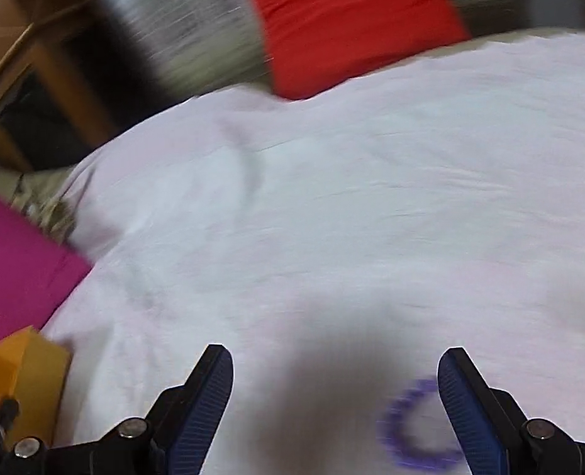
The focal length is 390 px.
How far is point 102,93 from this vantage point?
0.900 meters

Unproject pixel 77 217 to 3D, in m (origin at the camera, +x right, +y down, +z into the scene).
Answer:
(-0.419, -0.040, 0.669)

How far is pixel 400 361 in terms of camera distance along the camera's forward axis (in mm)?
222

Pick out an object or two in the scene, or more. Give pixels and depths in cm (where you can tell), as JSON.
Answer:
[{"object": "purple beaded bracelet", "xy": [416, 428]}, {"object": "sheet", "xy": [451, 183], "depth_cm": 30.6}, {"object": "red cushion", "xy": [356, 0], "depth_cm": 65.8}, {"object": "orange box", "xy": [17, 372]}]

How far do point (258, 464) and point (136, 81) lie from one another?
3.553ft

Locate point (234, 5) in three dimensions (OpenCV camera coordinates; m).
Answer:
(-0.160, -0.587, 0.849)

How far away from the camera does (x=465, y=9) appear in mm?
752

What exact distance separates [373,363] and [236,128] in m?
0.444

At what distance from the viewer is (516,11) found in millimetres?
737

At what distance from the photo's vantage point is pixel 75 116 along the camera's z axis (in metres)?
0.861

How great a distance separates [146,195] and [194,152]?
114 mm

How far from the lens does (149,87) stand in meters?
1.030

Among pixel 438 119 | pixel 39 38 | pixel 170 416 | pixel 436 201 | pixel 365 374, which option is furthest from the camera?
pixel 39 38

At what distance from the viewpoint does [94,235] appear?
2.177 ft

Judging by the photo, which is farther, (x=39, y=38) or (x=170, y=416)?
(x=39, y=38)

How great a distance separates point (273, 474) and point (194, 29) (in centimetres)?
101.5

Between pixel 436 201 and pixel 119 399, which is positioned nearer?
pixel 436 201

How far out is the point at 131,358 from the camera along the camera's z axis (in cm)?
35.5
